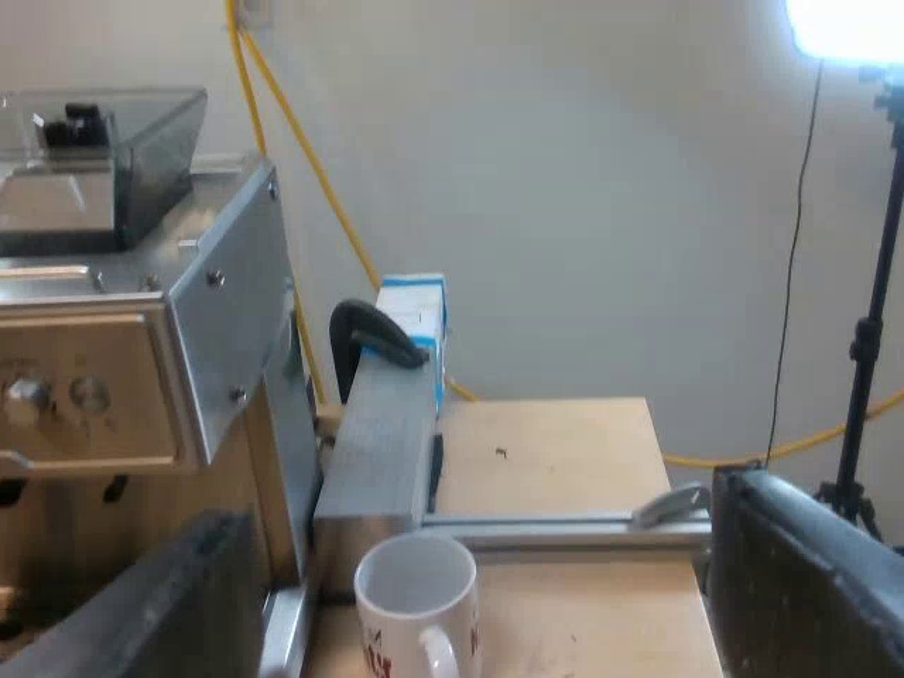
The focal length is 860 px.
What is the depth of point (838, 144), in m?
1.185
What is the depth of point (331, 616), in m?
0.675
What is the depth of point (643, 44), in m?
1.125
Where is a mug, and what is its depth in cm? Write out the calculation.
Pixel: (417, 601)
Endpoints: (356, 608), (477, 603)
Span in the image = sqrt((477 - 356)**2 + (608 - 603)**2) = 121 px
Actual span ~ 7.9 cm
Distance = focal length * actual span / span in the image = 860 * 7.9 / 121 = 56.1 cm
